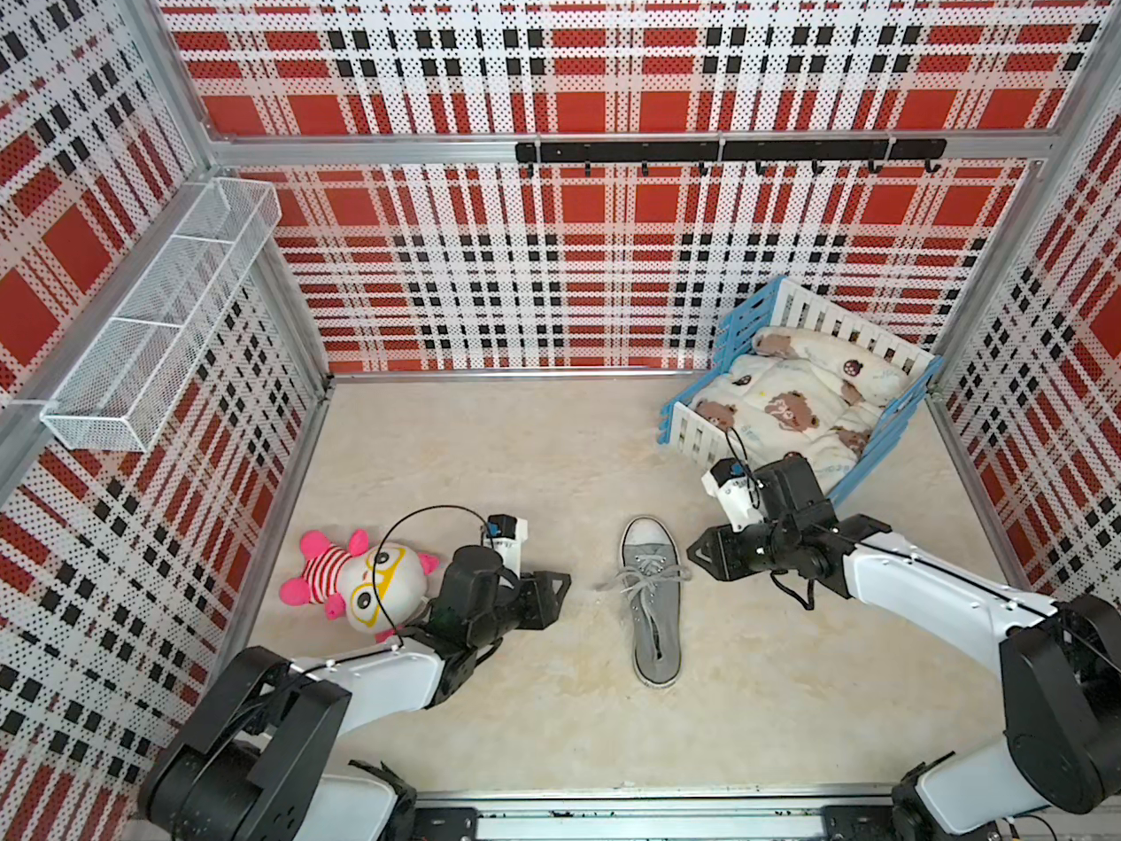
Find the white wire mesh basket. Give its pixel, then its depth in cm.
(118, 395), 69.8 cm
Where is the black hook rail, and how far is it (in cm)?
(586, 151), 89.3 cm
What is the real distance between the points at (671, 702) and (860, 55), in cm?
87.7
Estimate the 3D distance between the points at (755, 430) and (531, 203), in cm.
50.1
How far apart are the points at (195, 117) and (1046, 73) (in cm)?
113.3
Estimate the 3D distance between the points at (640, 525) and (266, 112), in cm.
78.5
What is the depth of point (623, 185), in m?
0.987
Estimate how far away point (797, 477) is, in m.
0.707
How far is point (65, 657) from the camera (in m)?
0.684
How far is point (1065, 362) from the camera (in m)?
0.932
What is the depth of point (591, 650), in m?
0.901
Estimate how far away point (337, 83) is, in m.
0.860
